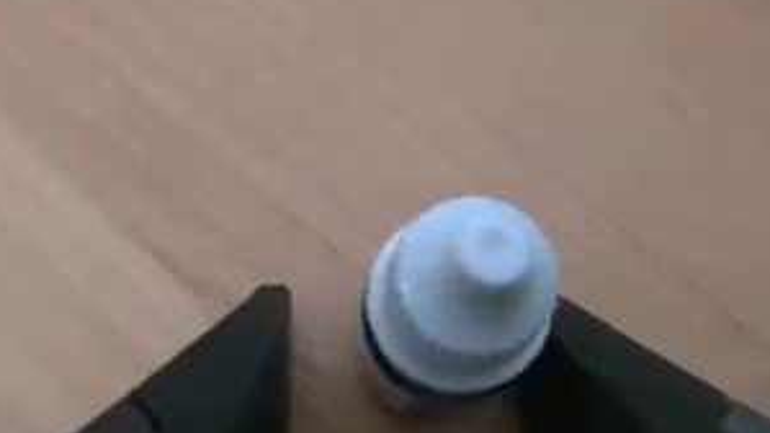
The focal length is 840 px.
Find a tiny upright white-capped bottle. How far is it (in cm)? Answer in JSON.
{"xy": [464, 307], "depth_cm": 7.3}
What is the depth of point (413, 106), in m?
0.113
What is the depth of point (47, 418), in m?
0.101
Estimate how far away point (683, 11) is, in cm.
11.7
